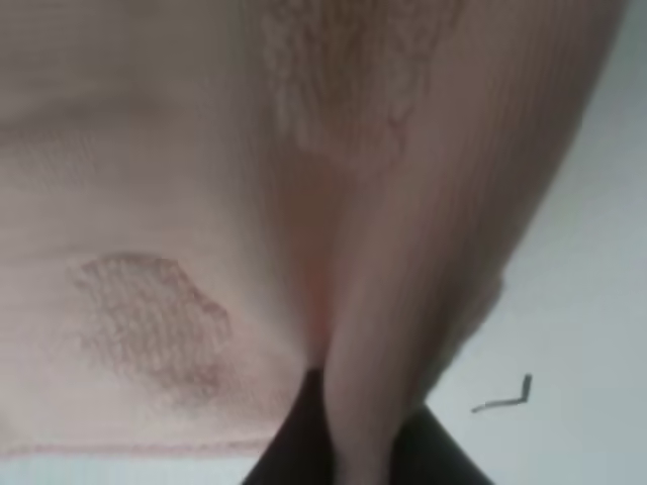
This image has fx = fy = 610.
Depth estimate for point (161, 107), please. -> 10.0 cm.
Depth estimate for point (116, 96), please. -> 9.8 cm.
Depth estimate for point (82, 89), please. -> 9.8 cm.
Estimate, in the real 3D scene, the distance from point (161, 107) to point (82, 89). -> 1.2 cm.
